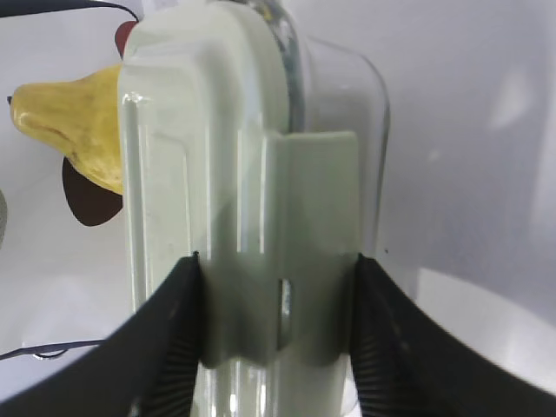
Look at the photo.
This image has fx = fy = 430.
Which is the far one, the point at (432, 14) or the point at (136, 281)? -> point at (136, 281)
What distance separates the point at (340, 354) from the camera in centimeters? Leave out the unit. -> 10.6
Would the point at (287, 367) be more than 6 centimeters from the camera in this shot? Write 1 for yes and 0 for no. -> 1
distance camera the point at (175, 68)
Answer in centimeters. Leave out the unit. -> 10.8
Any idea how far the point at (175, 68) is from the point at (416, 308) in centimeters? Leave out the unit. -> 8.0
Give me the direct distance from the point at (287, 367) to the point at (241, 207). Answer in centimeters. Leave out the unit. -> 3.9
Report the depth value at the point at (241, 207). Answer in centimeters. Leave out the unit. -> 9.4
